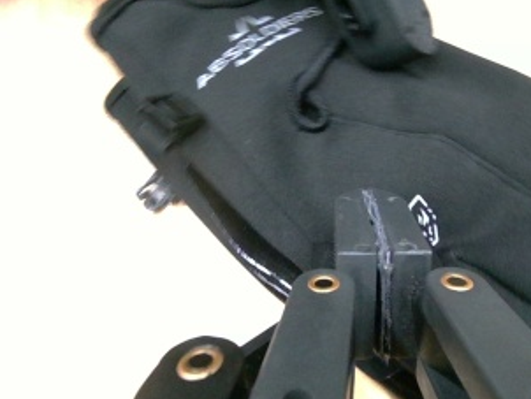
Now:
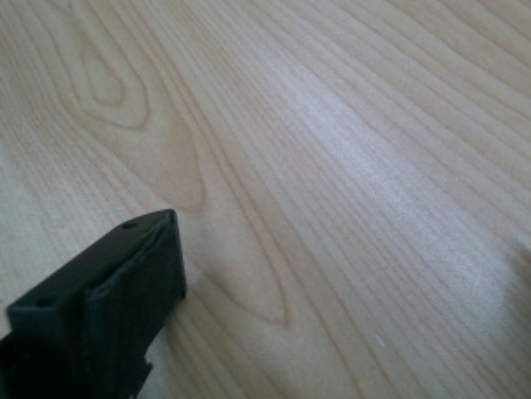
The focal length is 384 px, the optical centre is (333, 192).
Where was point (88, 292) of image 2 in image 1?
on the gripper
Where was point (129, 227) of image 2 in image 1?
on the gripper
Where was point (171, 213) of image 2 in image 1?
on the gripper
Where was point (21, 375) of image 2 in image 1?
on the gripper
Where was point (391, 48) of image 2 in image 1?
out of view
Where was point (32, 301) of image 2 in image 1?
on the gripper
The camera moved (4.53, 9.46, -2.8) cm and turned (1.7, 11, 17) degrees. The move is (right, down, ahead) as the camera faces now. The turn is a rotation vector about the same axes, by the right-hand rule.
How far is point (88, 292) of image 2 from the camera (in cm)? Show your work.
Match in image 1: it moves with the camera, so can't triangulate
Estimated depth ~ 5.3 cm
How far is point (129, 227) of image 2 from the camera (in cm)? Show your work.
Match in image 1: it moves with the camera, so can't triangulate
Estimated depth ~ 7.2 cm
